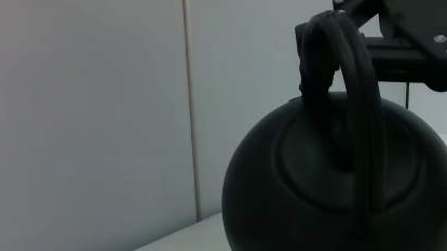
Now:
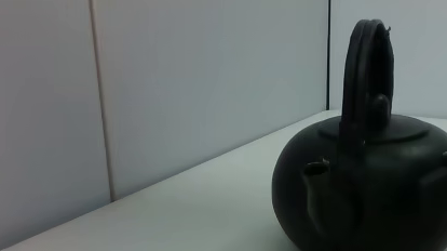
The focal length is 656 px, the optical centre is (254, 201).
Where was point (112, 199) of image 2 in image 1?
[198, 219]
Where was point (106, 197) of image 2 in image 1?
[192, 216]
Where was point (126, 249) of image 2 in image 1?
out of view
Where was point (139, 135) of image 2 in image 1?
[225, 156]
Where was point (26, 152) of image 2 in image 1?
[121, 172]
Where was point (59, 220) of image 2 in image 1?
[149, 238]
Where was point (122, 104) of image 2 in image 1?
[210, 126]
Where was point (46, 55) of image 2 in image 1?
[143, 78]
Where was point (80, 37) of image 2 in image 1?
[174, 60]
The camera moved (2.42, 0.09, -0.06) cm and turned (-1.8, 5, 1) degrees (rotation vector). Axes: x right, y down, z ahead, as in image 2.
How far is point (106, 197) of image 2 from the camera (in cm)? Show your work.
In image 1: (192, 216)
Lens distortion: small
Corrected for the turn = (192, 216) rotated by (1.8, -5, -1) degrees = (134, 197)
Shift in x = 134 − 106 = 28 px
Pixels from centre = 134 − 254 = -120 px
Depth = (focal length × move right − pixels from centre × move ahead) / shift = (656 × 2.42 − (-120) × (-0.06)) / 28 = (1587.52 − 7.2) / 28 = 1580.32 / 28 = 56.4 cm
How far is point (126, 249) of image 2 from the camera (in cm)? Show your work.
In image 1: out of view, so can't triangulate
Depth ≈ 48.1 cm
